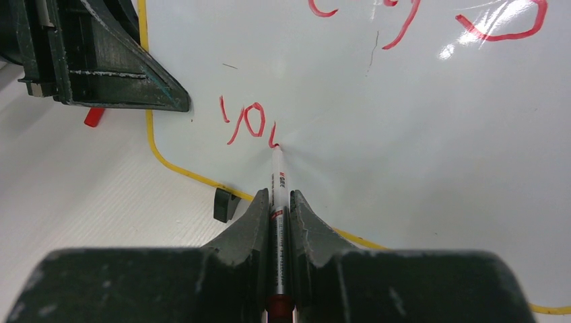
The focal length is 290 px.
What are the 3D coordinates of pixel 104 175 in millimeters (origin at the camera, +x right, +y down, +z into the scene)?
(-175, 12, 282)

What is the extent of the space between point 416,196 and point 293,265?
0.135m

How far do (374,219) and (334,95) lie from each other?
9.7 cm

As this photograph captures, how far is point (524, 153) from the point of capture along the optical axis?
0.161 metres

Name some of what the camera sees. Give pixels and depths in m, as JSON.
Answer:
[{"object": "white marker", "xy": [278, 185], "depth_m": 0.154}]

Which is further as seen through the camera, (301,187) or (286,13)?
(301,187)

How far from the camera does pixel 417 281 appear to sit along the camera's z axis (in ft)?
0.105

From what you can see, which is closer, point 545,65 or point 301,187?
point 545,65

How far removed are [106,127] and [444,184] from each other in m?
0.313

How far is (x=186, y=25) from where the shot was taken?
0.191 m

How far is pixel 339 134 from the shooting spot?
0.633 ft

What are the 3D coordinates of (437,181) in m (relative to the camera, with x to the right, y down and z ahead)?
(0.098, 0.012, 0.186)

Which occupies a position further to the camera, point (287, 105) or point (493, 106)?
point (287, 105)

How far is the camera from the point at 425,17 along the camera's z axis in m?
0.147

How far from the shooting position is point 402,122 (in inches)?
6.93

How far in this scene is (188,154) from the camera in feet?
0.801

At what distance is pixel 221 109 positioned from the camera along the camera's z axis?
214mm

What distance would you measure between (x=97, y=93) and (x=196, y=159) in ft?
0.279
